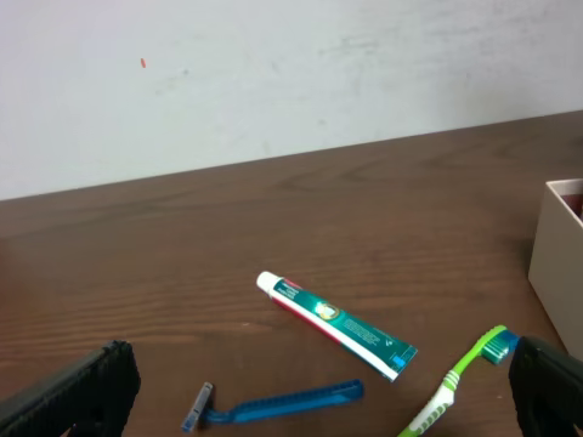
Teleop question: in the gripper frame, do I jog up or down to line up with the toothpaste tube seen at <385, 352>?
Down.
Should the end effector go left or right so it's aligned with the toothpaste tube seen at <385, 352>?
Right.
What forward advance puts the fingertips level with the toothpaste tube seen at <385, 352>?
Roughly 0.136 metres.
